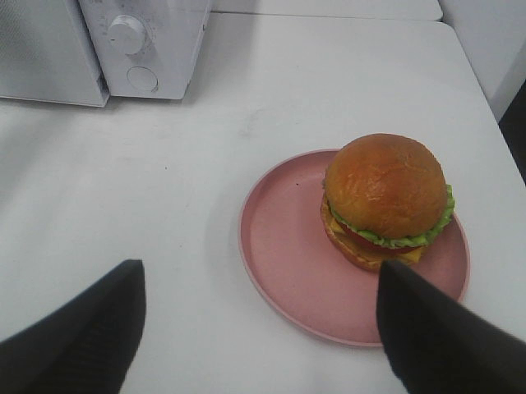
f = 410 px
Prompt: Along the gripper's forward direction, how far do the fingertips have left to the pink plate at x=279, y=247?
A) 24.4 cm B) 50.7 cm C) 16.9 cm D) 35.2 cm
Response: A) 24.4 cm

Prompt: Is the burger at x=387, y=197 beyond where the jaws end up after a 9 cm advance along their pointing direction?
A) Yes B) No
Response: A) Yes

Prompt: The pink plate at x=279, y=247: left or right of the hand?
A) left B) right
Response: B) right

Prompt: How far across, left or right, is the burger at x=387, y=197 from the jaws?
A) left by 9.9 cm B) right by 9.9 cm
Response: B) right by 9.9 cm

